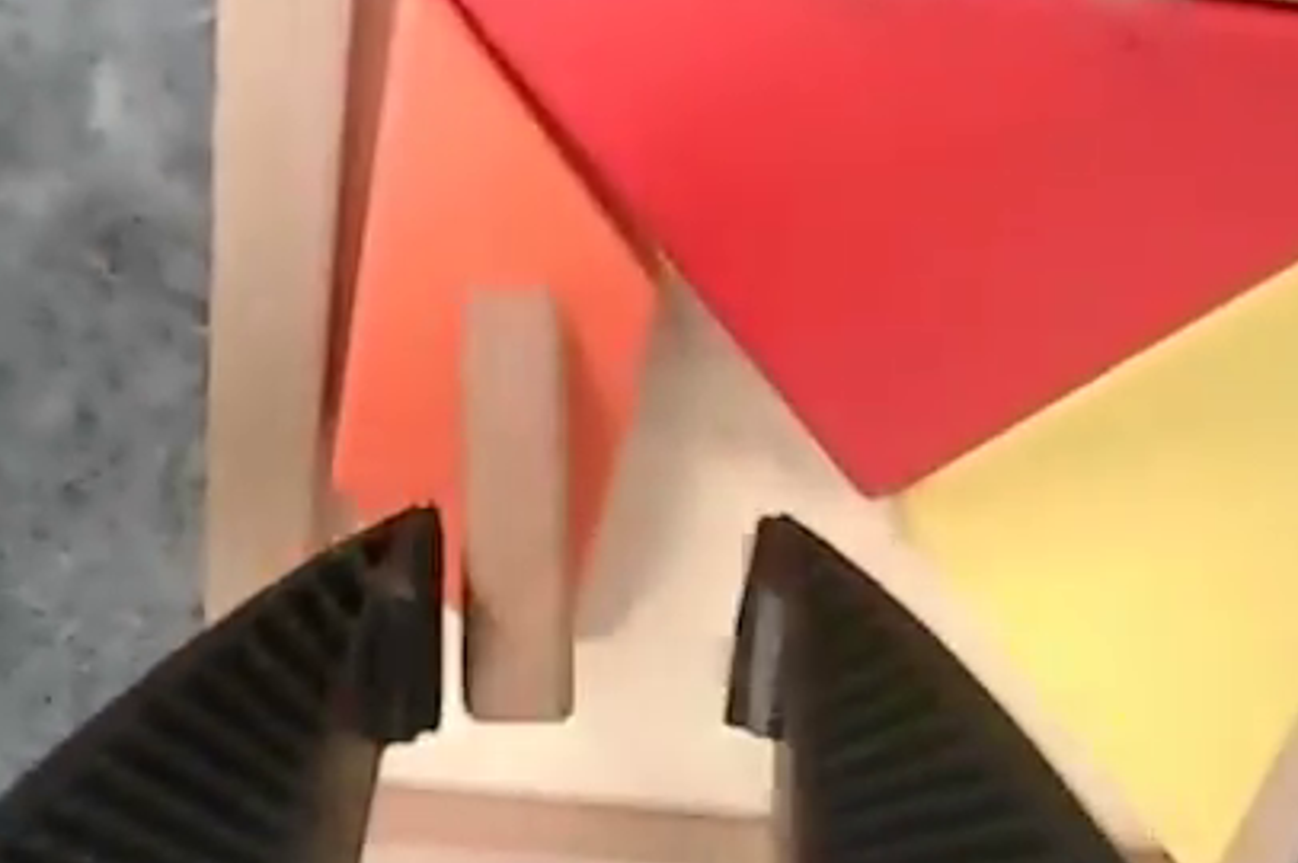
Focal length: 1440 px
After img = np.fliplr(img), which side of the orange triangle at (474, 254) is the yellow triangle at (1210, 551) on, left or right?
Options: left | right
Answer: left
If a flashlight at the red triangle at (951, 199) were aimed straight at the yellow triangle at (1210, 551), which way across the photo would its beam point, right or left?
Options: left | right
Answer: right
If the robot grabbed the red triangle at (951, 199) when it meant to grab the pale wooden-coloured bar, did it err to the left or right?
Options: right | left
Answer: right
